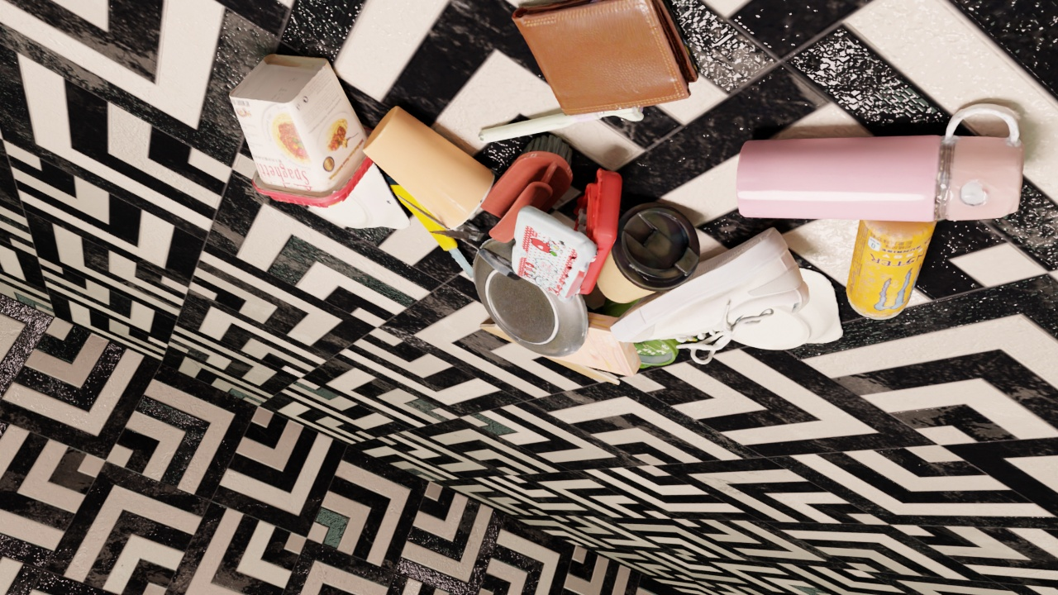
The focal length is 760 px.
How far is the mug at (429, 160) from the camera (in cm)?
78.9
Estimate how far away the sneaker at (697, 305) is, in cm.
81.6
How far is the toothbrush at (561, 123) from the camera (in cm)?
70.1
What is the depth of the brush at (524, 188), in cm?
77.2
